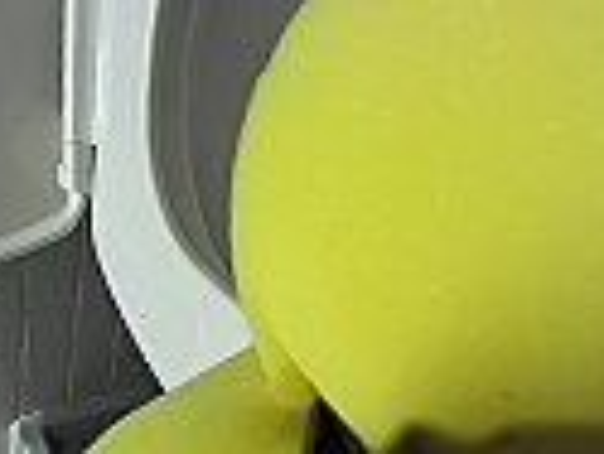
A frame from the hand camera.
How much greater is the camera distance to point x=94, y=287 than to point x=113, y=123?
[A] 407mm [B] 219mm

[A] 407mm

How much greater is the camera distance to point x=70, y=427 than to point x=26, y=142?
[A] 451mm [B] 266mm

[A] 451mm

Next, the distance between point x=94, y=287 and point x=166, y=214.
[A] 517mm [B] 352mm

[A] 517mm

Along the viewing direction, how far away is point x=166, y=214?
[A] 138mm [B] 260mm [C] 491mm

[B] 260mm

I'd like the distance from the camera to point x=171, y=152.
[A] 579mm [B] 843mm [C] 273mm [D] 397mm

[C] 273mm

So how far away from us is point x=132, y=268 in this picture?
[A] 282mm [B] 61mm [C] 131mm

[A] 282mm

